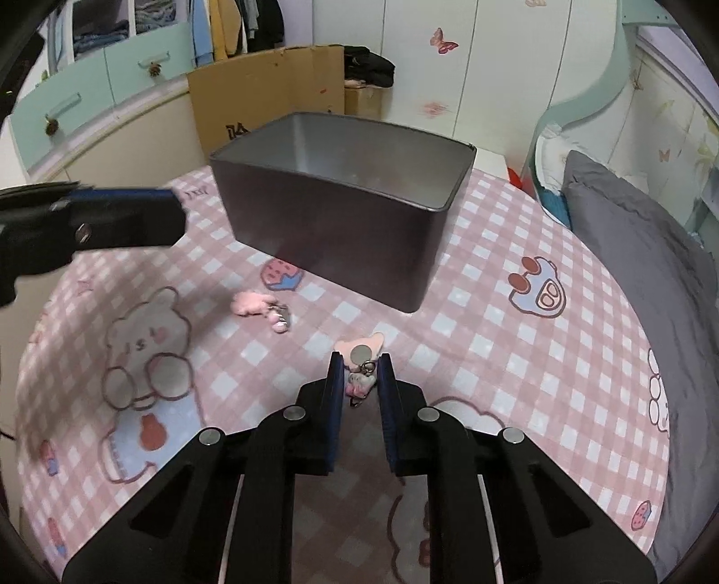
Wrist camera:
excess range of the spot at <575, 272> relative to the pink charm near <360, 354> - 46 millimeters
excess range of the spot at <399, 54> relative to the checked tablecloth near <516, 359> - 760 millimeters
excess range of the spot at <475, 67> relative to the spot at <283, 139> - 629 millimeters
real distance the pink charm near <360, 354> to the checked tablecloth near <516, 359> - 86 millimeters
sensor-to-spot at <557, 313> distance - 152 millimeters
